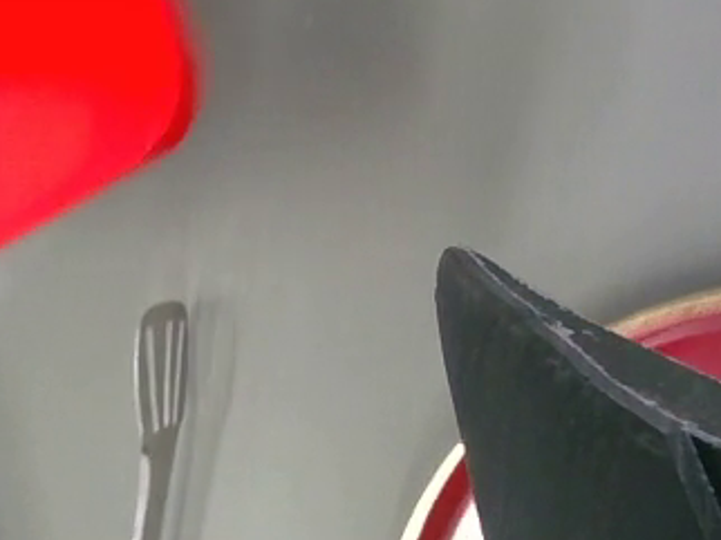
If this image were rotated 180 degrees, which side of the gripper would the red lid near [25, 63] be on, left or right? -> right
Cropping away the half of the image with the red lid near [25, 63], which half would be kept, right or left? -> right
